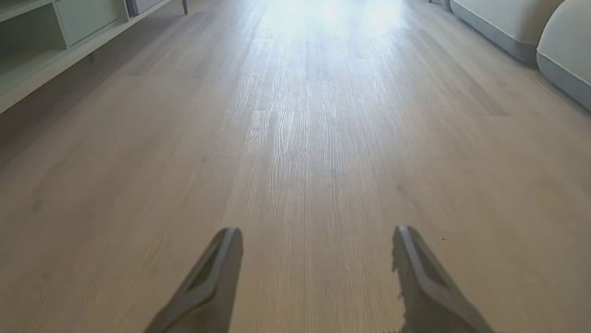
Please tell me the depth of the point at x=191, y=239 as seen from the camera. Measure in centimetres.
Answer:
82.1 cm
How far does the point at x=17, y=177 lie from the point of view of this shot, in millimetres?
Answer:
1031 mm
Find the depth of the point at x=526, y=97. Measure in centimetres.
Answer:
142.4 cm
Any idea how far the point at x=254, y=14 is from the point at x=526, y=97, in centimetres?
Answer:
178.3 cm
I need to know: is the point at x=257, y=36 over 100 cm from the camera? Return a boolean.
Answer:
True
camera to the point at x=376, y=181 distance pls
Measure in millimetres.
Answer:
983 mm
